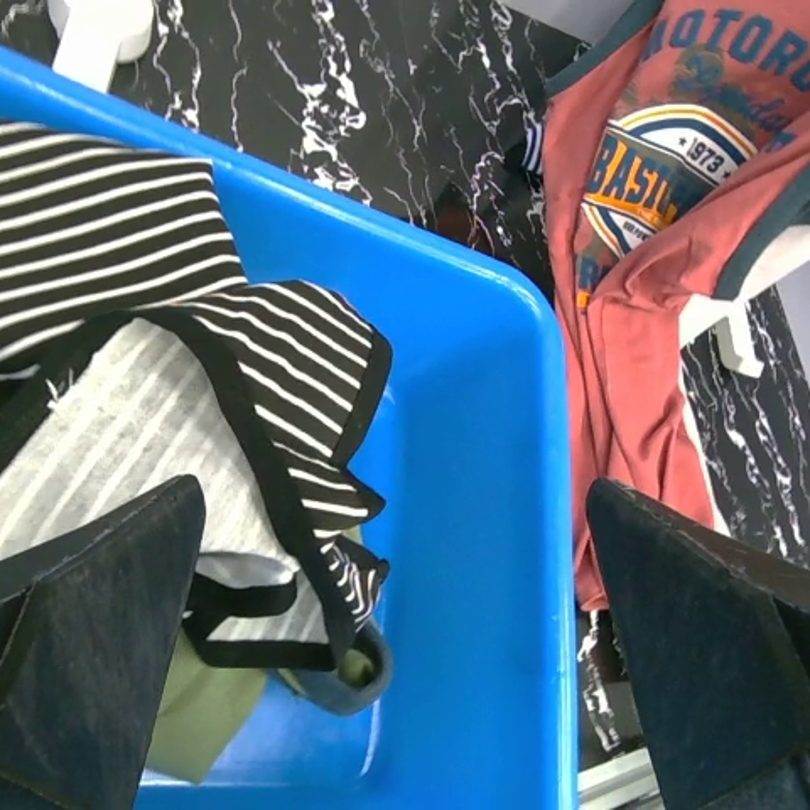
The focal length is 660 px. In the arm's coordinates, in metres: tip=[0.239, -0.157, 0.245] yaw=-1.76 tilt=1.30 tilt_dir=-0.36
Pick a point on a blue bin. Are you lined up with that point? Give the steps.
Blue bin: at (471, 729)
Going straight down, the gripper lands at: (264, 553)
Offset right in the image ≈ 0.138 m
Offset up in the image ≈ -0.062 m
Image right, in the arm's axes = (cos(yaw), sin(yaw)) = (cos(-1.76), sin(-1.76)) = (-0.188, -0.982)
Image up, in the arm's axes = (-sin(yaw), cos(yaw)) = (0.982, -0.188)
Move = offset right * image right + offset up * image up = 0.138 * (-0.188, -0.982) + (-0.062) * (0.982, -0.188) = (-0.087, -0.124) m
Target = tip + move = (0.239, -0.157) + (-0.087, -0.124) = (0.152, -0.281) m
Length of the move = sqrt((-0.087)^2 + (-0.124)^2) = 0.151 m
Lined up (within 0.02 m)? 0.151 >= 0.02, so no
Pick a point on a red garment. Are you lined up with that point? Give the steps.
Red garment: at (707, 105)
Going straight down, the gripper lands at: (264, 553)
Offset right in the image ≈ 0.286 m
Offset up in the image ≈ 0.338 m
Image right, in the arm's axes = (cos(yaw), sin(yaw)) = (cos(-1.76), sin(-1.76)) = (-0.188, -0.982)
Image up, in the arm's axes = (-sin(yaw), cos(yaw)) = (0.982, -0.188)
Move = offset right * image right + offset up * image up = 0.286 * (-0.188, -0.982) + 0.338 * (0.982, -0.188) = (0.278, -0.344) m
Target = tip + move = (0.239, -0.157) + (0.278, -0.344) = (0.517, -0.501) m
Length of the move = sqrt(0.278^2 + (-0.344)^2) = 0.442 m
Lined up (within 0.02 m)? 0.442 >= 0.02, so no
